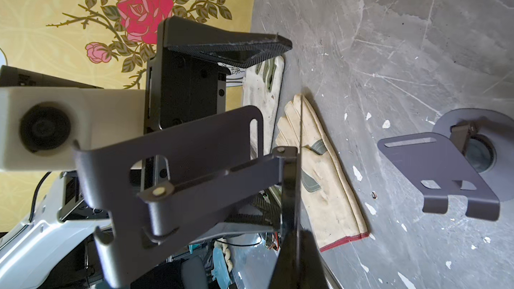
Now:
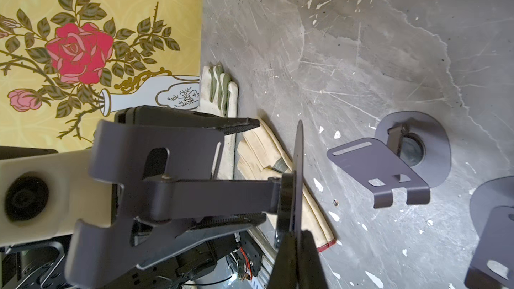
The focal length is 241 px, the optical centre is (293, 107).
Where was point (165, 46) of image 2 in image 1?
[219, 14]
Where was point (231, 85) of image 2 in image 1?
[277, 59]
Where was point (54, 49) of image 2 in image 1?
[123, 9]
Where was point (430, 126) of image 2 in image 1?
[508, 130]
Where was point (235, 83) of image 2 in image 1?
[282, 57]
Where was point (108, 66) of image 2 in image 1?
hidden
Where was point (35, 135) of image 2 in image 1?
[105, 86]
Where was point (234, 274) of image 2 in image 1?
[262, 241]
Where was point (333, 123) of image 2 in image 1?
[383, 111]
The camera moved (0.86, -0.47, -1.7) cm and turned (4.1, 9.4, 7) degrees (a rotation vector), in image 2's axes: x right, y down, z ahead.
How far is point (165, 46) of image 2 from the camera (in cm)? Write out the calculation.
In image 1: (219, 14)
Lens distortion: small, but non-square pixels can throw off triangulation
Estimated depth ≈ 63.4 cm
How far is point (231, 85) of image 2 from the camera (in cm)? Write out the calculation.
In image 1: (277, 59)
Lens distortion: small
Without the rotation = (277, 59) rotated by (-4.1, -9.4, -7) degrees = (232, 80)
Parallax in y = 80 − 85 = -5 px, too small to triangulate
Estimated depth ≈ 50.6 cm
